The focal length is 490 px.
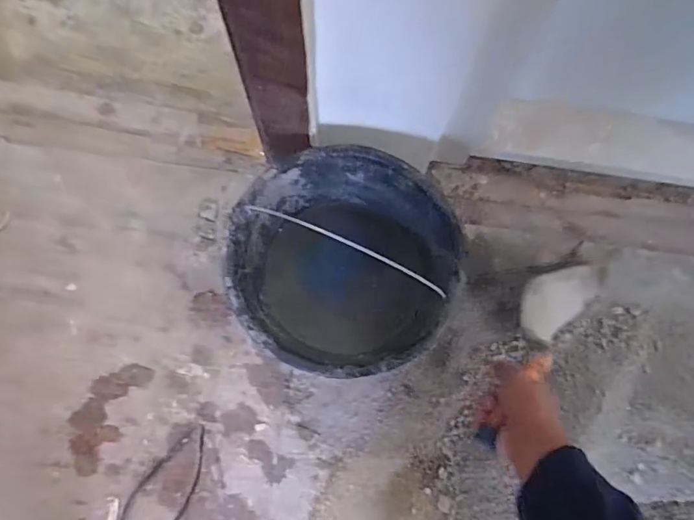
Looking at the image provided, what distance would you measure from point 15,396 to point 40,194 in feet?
0.960

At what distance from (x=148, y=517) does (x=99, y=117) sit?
579 millimetres

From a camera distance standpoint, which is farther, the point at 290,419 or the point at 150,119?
the point at 150,119

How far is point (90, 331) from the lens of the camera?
69.4 centimetres

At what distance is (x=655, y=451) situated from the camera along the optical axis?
58.4cm

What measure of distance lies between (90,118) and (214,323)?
376 mm

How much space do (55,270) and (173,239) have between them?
0.568ft

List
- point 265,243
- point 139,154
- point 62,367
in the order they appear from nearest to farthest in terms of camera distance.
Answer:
point 265,243 < point 62,367 < point 139,154

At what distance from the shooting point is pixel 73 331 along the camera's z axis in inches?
27.27

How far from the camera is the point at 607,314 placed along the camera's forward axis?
0.702 m

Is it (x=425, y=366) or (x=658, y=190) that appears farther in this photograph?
(x=658, y=190)

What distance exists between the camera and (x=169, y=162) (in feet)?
2.462

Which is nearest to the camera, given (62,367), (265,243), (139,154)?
(265,243)

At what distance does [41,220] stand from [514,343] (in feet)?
2.312

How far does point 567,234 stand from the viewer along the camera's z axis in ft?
2.457

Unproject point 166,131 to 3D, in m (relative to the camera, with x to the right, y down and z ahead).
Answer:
(-0.281, -0.199, 0.762)

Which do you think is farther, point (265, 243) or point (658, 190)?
point (658, 190)

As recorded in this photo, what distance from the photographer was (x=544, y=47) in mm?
1069

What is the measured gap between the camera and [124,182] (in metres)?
0.743

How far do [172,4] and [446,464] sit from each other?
91.1 centimetres

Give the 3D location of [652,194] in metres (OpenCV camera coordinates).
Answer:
(0.475, -0.103, 0.764)

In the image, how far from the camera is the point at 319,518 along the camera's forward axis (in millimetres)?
630

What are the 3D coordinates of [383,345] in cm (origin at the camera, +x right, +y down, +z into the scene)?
(5.0, 11.7, 66.9)
